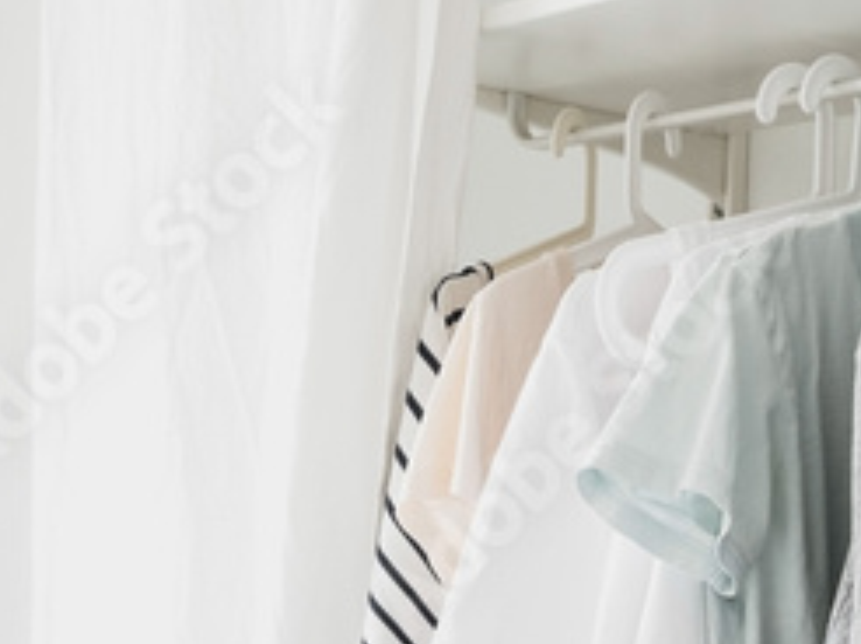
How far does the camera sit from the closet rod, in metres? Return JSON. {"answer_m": 2.14}
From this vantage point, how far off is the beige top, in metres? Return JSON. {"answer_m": 2.06}
